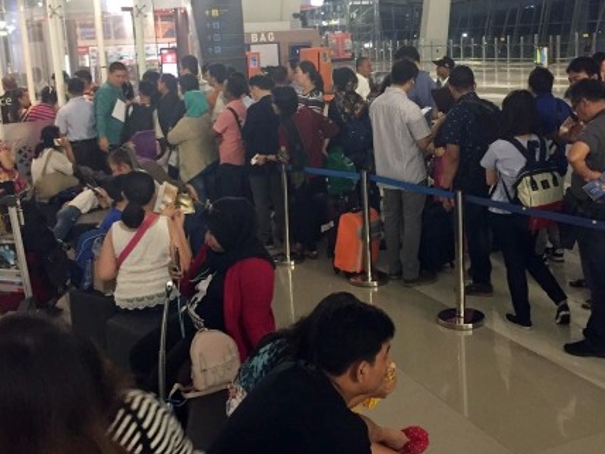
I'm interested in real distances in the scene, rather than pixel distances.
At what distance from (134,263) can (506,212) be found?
2503 mm

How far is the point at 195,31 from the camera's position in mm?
13974

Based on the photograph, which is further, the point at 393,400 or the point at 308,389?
the point at 393,400

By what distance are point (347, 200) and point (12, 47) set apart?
12095 mm

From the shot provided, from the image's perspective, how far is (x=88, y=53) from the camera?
1460 cm

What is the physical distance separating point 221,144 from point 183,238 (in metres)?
3.45

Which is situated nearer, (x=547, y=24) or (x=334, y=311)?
(x=334, y=311)

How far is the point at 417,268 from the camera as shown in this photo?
6599 mm

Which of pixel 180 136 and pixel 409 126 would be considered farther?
pixel 180 136

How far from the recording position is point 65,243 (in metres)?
6.55

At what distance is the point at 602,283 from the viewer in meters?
4.87

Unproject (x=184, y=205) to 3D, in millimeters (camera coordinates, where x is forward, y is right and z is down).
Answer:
(5650, -818, -147)

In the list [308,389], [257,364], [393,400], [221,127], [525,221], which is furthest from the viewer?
[221,127]

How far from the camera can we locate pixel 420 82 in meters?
9.38

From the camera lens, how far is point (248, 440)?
2178 millimetres

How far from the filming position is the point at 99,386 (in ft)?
5.53

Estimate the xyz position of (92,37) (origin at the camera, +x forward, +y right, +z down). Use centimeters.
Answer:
(1445, -370, -334)

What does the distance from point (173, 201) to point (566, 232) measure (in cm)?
289

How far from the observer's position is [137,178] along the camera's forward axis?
4.57 m

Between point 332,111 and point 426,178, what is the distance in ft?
5.08

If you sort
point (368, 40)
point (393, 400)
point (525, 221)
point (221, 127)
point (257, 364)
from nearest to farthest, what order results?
point (257, 364)
point (393, 400)
point (525, 221)
point (221, 127)
point (368, 40)

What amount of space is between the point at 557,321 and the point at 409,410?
166 cm

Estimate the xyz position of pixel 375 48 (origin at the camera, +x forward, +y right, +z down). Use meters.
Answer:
(22.93, 2.06, -5.03)
